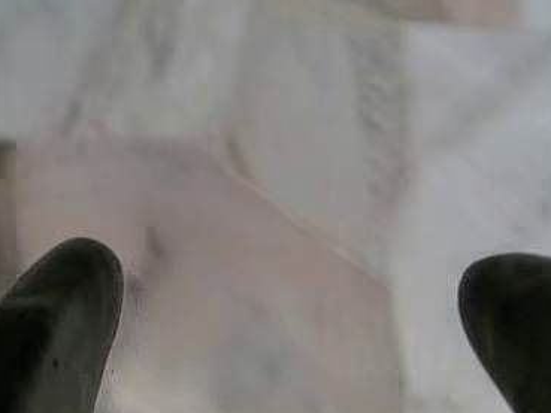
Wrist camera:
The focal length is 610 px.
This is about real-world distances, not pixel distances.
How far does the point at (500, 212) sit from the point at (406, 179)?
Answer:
The point at (406, 179) and the point at (500, 212) are 11 centimeters apart.
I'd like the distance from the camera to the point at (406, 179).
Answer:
The distance between the camera and the point at (406, 179) comes out to 71 centimeters.
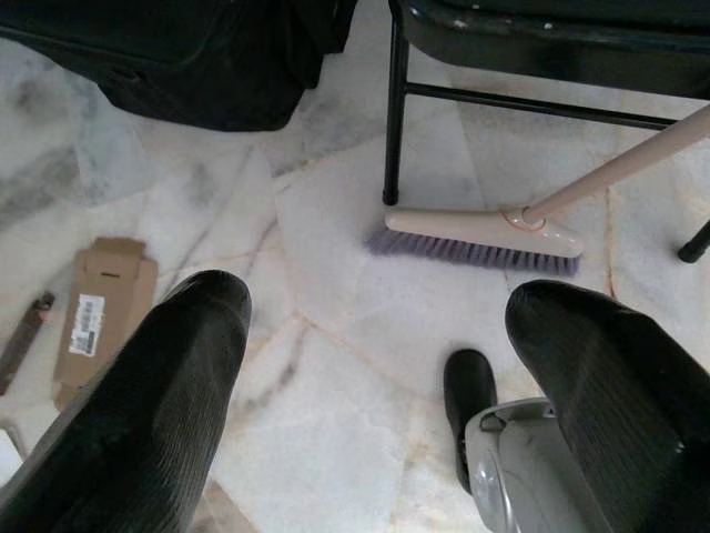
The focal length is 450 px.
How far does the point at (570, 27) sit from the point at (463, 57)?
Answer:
The point at (463, 57) and the point at (570, 27) are 6 centimeters apart.
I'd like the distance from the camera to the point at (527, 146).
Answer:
The distance between the camera and the point at (527, 146) comes out to 67 centimeters.
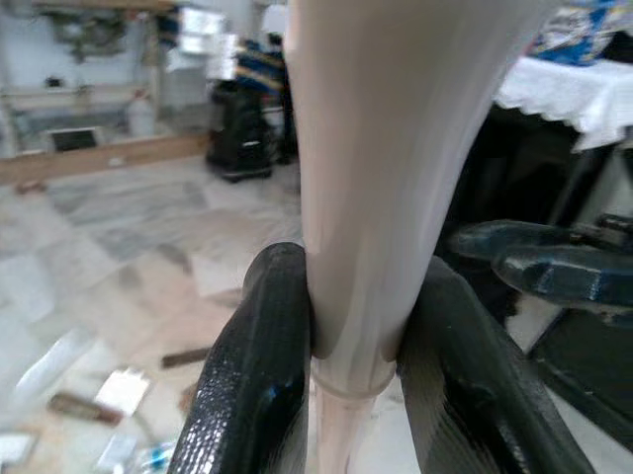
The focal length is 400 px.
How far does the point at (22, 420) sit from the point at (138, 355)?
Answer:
The point at (138, 355) and the point at (22, 420) are 27 centimeters apart.
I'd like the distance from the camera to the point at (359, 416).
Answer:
The distance between the camera and the point at (359, 416) comes out to 11 centimeters.
